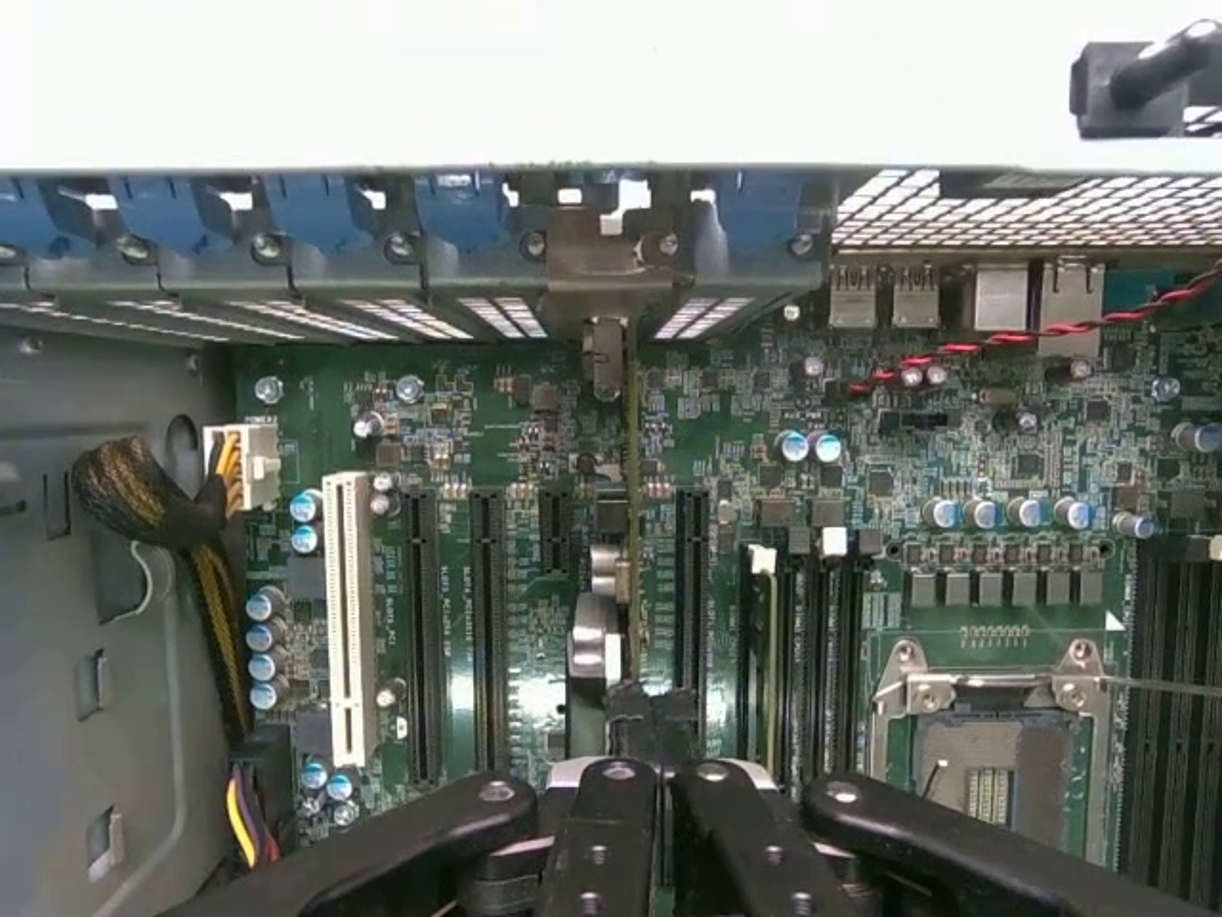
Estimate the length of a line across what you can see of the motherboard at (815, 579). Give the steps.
True size ≈ 27.3 cm
Edges: (246, 563), (1134, 588)
Size in pixels = √((1134 - 246)² + (588 - 563)²) = 888 px
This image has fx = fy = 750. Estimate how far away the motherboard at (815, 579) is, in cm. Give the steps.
Distance = focal length · true size / size in pixels = 750 · 27.3 / 888 = 23.1 cm
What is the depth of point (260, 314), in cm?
14.9
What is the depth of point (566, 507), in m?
0.222
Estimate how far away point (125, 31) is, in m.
0.071
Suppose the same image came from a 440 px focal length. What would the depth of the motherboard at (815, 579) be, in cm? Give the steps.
Distance = focal length · true size / size in pixels = 440 · 27.3 / 888 = 13.5 cm
